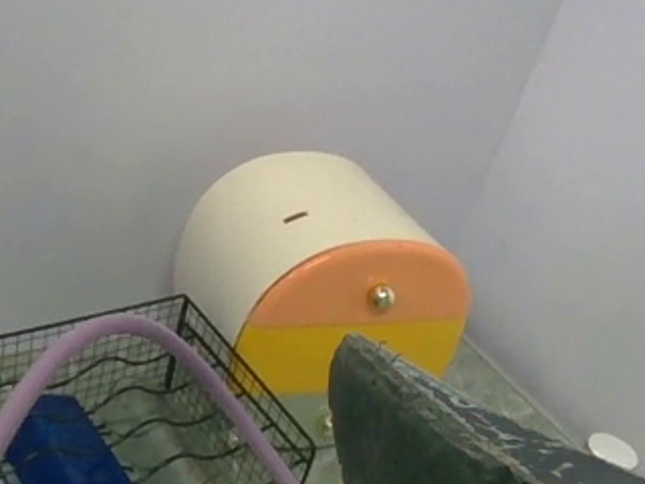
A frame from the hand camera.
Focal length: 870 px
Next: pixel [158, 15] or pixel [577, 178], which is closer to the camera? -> Pixel [158, 15].
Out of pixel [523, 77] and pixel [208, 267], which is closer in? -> Pixel [208, 267].
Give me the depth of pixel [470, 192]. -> 114.5 centimetres.
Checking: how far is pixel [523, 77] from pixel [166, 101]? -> 45.6 centimetres.
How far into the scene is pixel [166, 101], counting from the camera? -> 81.8 centimetres.
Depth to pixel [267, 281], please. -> 73.4 centimetres.
